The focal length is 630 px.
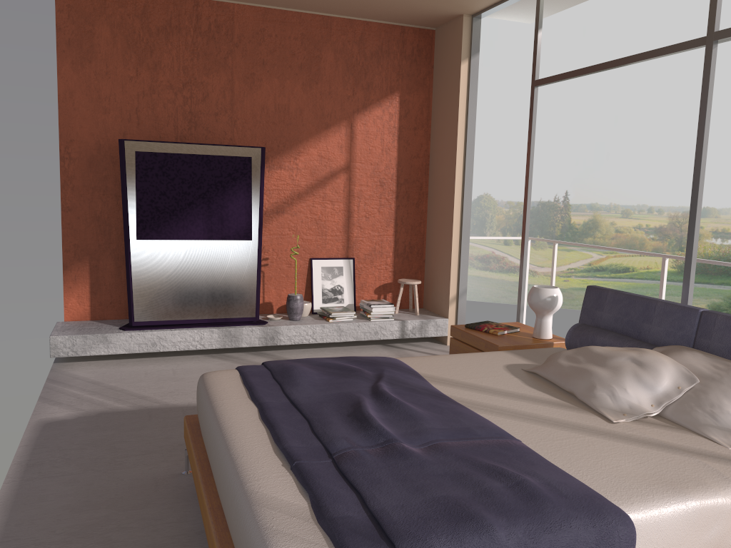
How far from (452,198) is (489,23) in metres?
18.1

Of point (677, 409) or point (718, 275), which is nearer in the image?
point (677, 409)

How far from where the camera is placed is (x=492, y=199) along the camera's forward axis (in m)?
22.6

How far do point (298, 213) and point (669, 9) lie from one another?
1909 centimetres

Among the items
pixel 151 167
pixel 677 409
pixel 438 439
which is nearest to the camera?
pixel 438 439

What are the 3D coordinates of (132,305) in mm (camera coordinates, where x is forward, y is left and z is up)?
(5306, 1953, -260)

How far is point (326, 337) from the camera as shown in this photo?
5.83 m

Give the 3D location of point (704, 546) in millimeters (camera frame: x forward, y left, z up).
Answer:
(1998, -1069, -862)

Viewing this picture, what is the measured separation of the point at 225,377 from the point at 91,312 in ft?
10.2

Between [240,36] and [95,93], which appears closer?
[95,93]

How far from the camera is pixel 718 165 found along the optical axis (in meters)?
20.2

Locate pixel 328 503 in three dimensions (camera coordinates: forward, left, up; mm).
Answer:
(1813, 105, -657)

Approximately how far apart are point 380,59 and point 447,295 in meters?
2.43

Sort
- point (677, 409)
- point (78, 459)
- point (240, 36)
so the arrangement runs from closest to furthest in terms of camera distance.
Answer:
point (677, 409) → point (78, 459) → point (240, 36)

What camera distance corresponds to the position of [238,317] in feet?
18.4

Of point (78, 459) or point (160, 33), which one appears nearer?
point (78, 459)

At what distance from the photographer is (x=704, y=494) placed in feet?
6.58

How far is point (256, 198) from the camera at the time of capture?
5606mm

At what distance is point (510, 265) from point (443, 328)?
55.9ft

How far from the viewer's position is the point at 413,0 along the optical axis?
5522mm

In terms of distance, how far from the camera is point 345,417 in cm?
248

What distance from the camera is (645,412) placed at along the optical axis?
2659 millimetres

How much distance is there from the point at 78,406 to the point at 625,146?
67.2 feet
